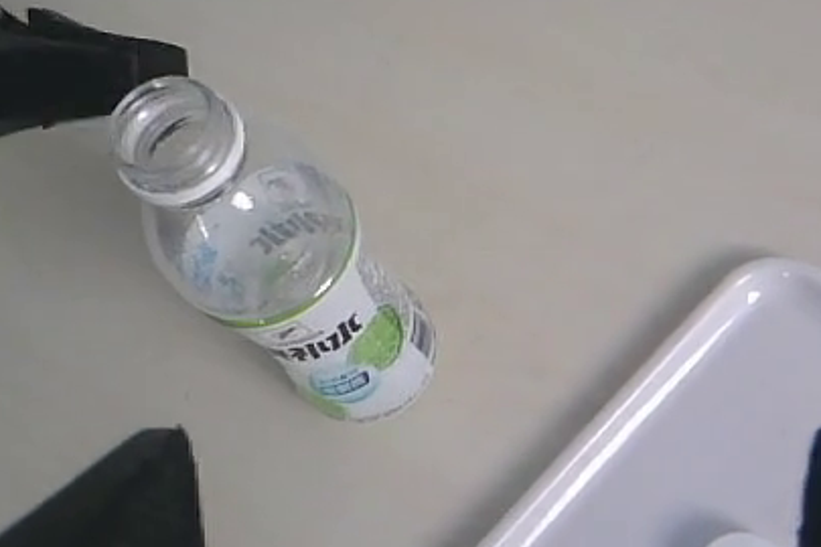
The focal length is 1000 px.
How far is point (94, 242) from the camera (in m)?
0.580
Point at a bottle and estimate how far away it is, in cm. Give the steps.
Location: (250, 229)
Edges: (209, 315), (332, 180)
Apparent span = √((332 − 209)² + (315 − 180)²) = 183 px
Physical span ≈ 6.9 cm
Distance from the camera = focal length × physical span / apparent span = 1000 × 6.9 / 183 = 37.7 cm
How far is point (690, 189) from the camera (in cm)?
51.4
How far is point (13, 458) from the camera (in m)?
0.526
